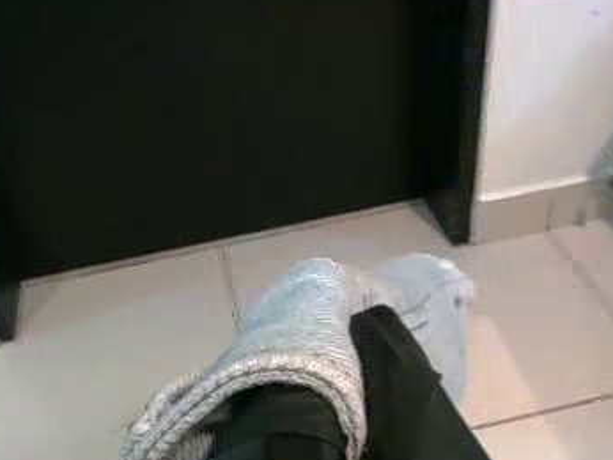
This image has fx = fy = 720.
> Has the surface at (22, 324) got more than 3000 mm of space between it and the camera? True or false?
False.
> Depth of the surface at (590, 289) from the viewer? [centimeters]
I'd say 110.2 cm.
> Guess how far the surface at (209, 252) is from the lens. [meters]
Roughly 1.259 m from the viewpoint.
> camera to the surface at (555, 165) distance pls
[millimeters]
Approximately 1147 mm.
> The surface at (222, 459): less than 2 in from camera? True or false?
False.
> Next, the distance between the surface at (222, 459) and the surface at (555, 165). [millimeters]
About 1155 mm, straight-line.
